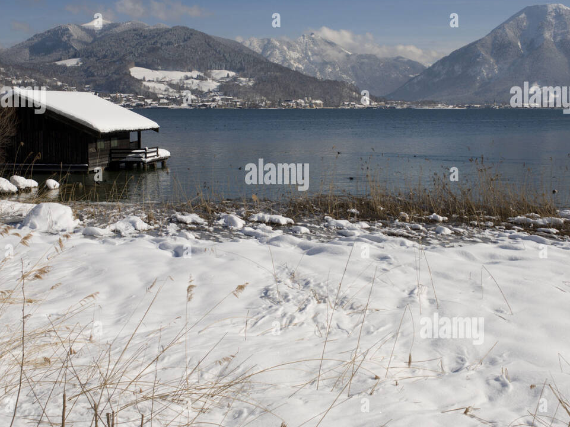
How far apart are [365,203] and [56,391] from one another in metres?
13.1

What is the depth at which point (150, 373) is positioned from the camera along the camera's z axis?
343 centimetres

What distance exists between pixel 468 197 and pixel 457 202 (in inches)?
21.3

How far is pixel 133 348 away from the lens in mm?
4053

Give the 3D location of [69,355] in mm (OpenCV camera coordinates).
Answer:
(-1715, 1128, 3619)

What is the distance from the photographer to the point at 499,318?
17.7ft

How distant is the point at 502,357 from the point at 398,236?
734 centimetres

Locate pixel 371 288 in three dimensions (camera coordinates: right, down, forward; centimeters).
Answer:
(116, 100, 613)

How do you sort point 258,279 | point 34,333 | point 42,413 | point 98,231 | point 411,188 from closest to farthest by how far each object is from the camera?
point 42,413 < point 34,333 < point 258,279 < point 98,231 < point 411,188

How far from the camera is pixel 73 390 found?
311 centimetres

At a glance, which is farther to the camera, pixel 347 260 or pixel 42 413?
pixel 347 260

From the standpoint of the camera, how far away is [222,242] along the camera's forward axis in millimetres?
9558

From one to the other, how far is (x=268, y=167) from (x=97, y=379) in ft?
83.2

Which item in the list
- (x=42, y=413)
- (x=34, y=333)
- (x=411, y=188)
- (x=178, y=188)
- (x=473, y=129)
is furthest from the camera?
(x=473, y=129)

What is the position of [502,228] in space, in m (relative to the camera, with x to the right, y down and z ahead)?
(5.86, 0.41, 12.40)

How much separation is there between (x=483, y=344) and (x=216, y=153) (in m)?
34.3

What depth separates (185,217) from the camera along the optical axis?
13.2 m

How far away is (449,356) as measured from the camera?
4.47m

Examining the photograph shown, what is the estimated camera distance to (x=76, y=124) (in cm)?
2477

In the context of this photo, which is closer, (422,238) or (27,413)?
(27,413)

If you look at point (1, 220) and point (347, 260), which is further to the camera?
point (1, 220)

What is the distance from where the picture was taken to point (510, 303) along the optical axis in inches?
233

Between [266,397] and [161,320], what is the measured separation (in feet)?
6.61
